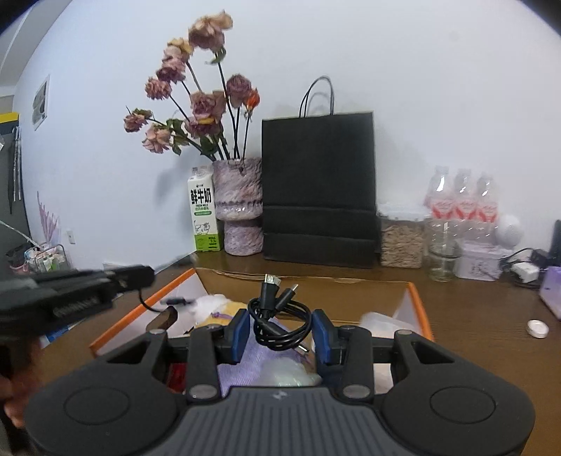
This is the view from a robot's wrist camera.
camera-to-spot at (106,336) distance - 228 mm.
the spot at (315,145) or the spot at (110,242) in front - The spot at (315,145).
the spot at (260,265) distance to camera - 587 mm.
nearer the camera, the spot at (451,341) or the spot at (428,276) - The spot at (451,341).
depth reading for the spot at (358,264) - 539 mm.
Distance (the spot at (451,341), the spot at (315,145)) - 433 mm.
